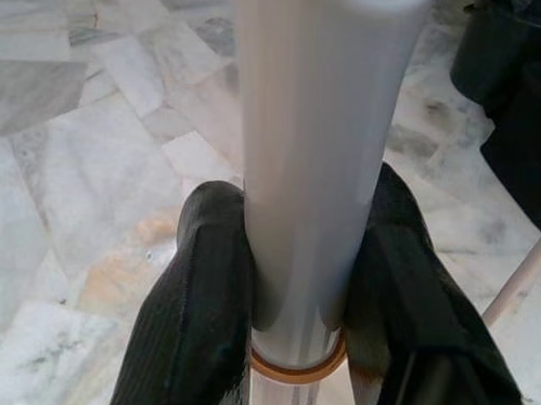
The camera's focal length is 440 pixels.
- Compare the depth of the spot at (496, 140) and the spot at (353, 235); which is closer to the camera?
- The spot at (353, 235) is closer to the camera.
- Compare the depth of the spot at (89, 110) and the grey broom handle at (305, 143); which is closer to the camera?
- The grey broom handle at (305, 143) is closer to the camera.
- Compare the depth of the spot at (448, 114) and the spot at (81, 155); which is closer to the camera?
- The spot at (81, 155) is closer to the camera.
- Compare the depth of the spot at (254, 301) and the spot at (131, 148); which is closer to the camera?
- The spot at (254, 301) is closer to the camera.
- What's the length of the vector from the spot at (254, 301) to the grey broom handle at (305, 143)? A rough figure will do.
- They're about 36 mm apart.
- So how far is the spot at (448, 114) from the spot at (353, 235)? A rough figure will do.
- My estimate is 1206 mm.
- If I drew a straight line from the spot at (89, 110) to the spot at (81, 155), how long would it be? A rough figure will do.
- Somewhere around 149 mm.
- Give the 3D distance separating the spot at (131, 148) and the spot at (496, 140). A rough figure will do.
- Close to 854 mm.
